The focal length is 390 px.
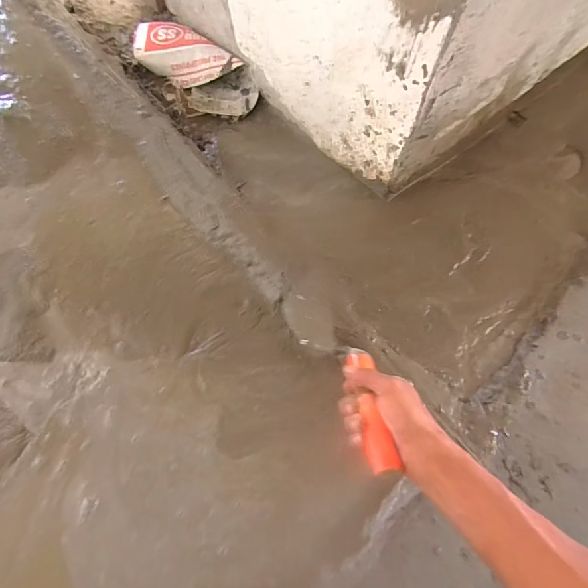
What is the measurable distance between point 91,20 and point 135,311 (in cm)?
79.1

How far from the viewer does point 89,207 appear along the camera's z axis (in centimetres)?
67.2

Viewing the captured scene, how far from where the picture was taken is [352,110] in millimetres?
630

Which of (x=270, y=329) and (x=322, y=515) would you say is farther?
(x=270, y=329)

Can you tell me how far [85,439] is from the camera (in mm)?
538

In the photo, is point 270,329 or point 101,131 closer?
point 270,329

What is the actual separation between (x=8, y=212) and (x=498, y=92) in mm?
864

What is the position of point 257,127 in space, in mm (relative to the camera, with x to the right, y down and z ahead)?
(-77, -346, 807)

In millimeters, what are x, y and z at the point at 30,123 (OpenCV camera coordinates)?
(-509, -329, 750)

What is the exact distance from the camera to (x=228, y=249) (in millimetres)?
642

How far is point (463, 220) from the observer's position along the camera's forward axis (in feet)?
2.253

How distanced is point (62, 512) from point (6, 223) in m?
0.468

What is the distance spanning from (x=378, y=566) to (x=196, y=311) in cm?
42.3

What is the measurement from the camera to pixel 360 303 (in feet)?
1.982

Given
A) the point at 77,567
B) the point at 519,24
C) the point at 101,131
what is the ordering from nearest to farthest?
the point at 77,567
the point at 519,24
the point at 101,131

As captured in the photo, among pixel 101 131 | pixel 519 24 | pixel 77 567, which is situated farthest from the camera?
pixel 101 131

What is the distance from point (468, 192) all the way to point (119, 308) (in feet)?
2.123

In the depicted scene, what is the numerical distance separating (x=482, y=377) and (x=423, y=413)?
252mm

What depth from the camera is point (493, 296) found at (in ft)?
2.056

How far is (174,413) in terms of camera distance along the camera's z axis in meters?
0.556

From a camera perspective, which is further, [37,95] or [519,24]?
[37,95]

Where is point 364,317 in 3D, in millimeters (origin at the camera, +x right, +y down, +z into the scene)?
(107, 36, 595)

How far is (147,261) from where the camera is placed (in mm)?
643
